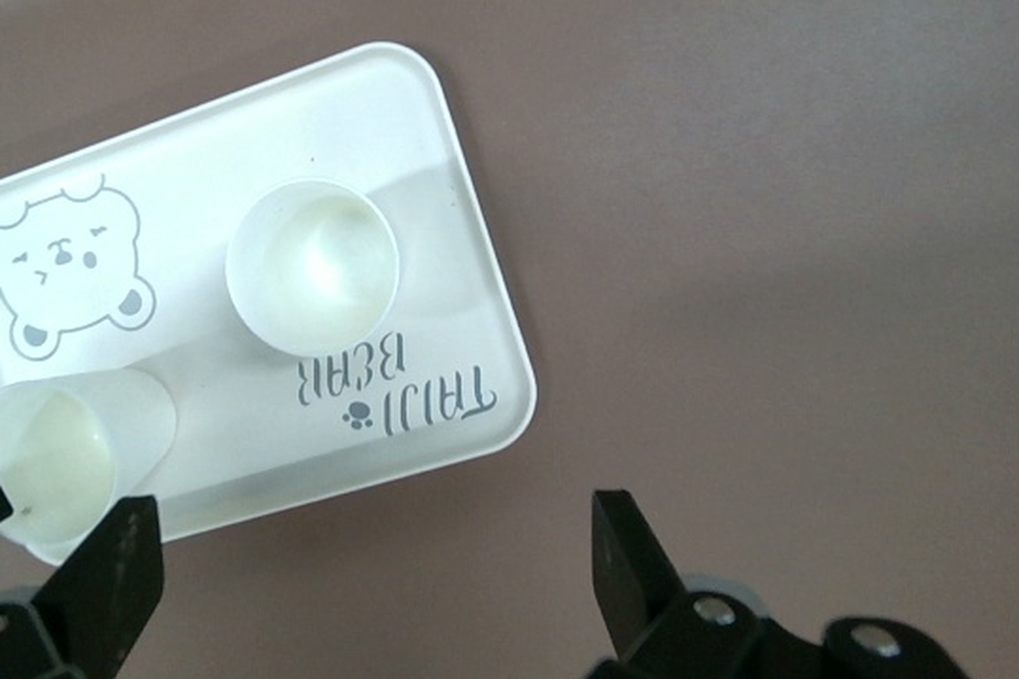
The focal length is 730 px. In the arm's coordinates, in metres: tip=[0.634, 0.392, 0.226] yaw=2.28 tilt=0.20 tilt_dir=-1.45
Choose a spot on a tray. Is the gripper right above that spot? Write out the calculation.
Tray: pixel (278, 430)
Spot straight below the gripper: (470, 348)
Error right in the image ≈ -0.106 m
Error up in the image ≈ -0.046 m
Image right, in the arm's axes = (cos(yaw), sin(yaw)) = (cos(2.28), sin(2.28)) = (-0.651, 0.759)
Image up, in the arm's axes = (-sin(yaw), cos(yaw)) = (-0.759, -0.651)
Move = error right × image right + error up × image up = -0.106 × (-0.651, 0.759) + (-0.046) × (-0.759, -0.651) = (0.104, -0.051) m
Goal = tip + move = (0.634, 0.392) + (0.104, -0.051) = (0.738, 0.341) m
Distance to move = √(0.104² + (-0.051)²) = 0.116 m
Lined up (within 0.02 m)? 0.116 ≥ 0.02, so no
